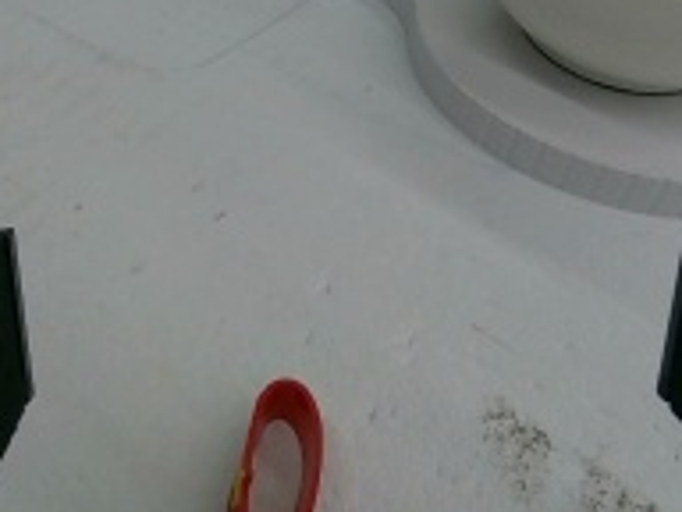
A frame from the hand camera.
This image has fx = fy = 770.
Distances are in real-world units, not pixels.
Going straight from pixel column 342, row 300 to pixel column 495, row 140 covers 4 in.
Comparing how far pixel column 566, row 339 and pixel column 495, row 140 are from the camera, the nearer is pixel column 566, row 339.
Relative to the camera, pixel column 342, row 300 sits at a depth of 9 in.
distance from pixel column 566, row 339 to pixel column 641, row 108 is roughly 4 in
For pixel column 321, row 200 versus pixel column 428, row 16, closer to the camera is pixel column 321, row 200.
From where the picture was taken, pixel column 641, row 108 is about 11 in away.
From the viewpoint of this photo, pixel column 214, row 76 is 11 in away.
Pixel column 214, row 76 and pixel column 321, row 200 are 3 in apart.
